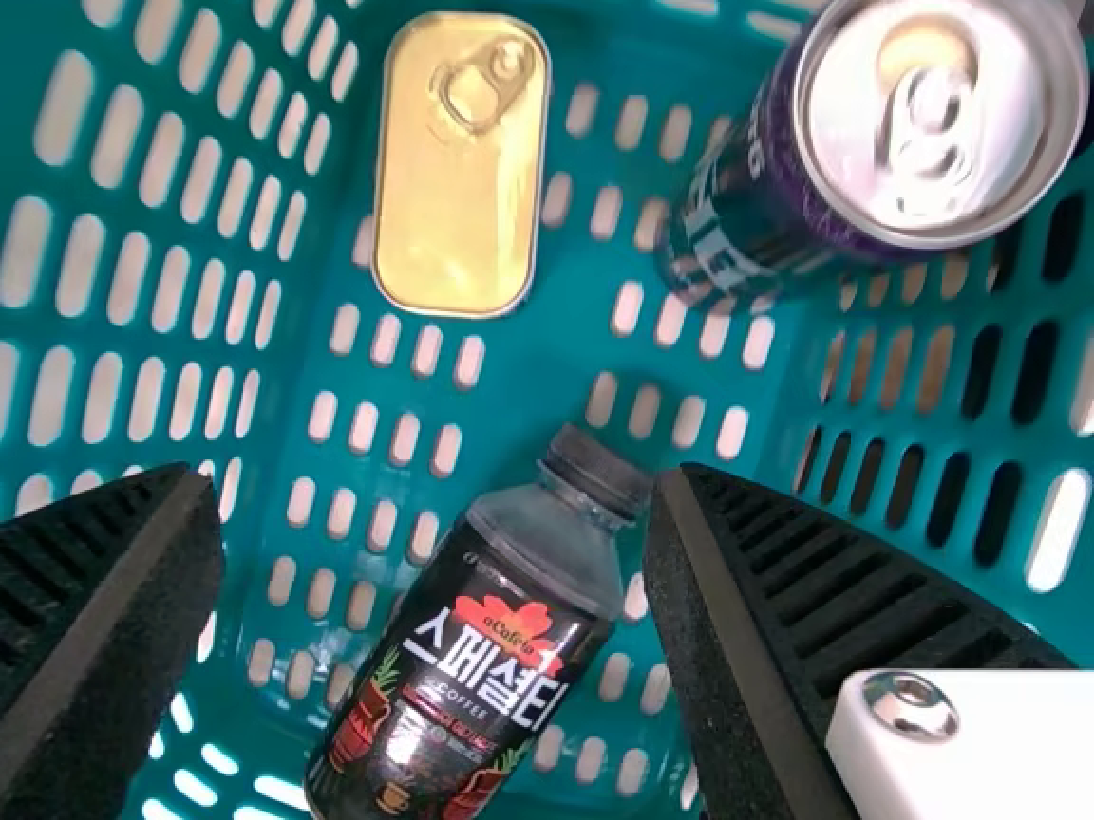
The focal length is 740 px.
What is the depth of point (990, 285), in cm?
19.0
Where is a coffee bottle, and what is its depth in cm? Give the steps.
Location: (470, 667)
Endpoints: (404, 600), (558, 707)
Size in pixels = √((558 − 404)² + (707 − 600)²) = 188 px
Physical size ≈ 6.2 cm
Distance = focal length × physical size / size in pixels = 740 × 6.2 / 188 = 24.4 cm
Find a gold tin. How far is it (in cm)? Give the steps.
Location: (462, 162)
Endpoints: (448, 315), (472, 14)
Size in pixels = √((472 − 448)² + (315 − 14)²) = 302 px
Physical size ≈ 10.1 cm
Distance = focal length × physical size / size in pixels = 740 × 10.1 / 302 = 24.7 cm
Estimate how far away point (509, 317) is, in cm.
30.2
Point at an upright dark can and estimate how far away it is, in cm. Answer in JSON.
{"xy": [933, 105], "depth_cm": 14.3}
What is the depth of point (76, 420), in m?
0.197
